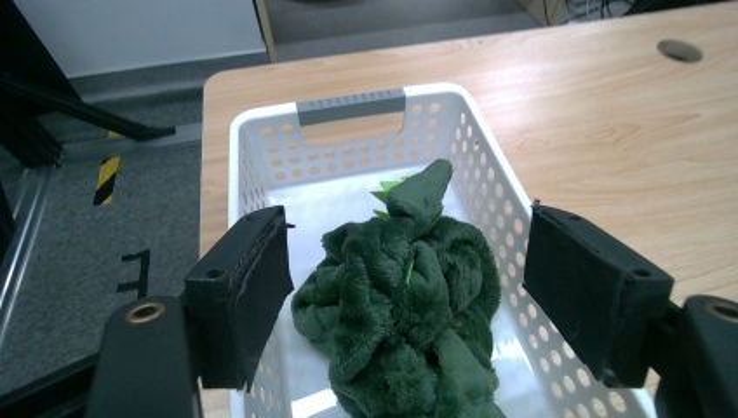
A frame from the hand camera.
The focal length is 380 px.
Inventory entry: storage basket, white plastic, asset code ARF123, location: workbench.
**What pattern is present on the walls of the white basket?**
Rows of small holes

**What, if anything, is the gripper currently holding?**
The gripper is not holding anything.

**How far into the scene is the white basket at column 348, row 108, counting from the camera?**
276 millimeters

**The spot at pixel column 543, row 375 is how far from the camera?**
225 millimeters

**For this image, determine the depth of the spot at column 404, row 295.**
168 millimeters

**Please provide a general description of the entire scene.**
A white perforated plastic basket stands on a light wood-grain table, with a crumpled, fuzzy dark green item inside it. Black gripper fingers extend into view from both sides of the image. Beyond the table, a grey floor with pieces of tape on it is visible.

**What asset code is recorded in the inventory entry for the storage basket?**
The recorded asset code is ARF123.

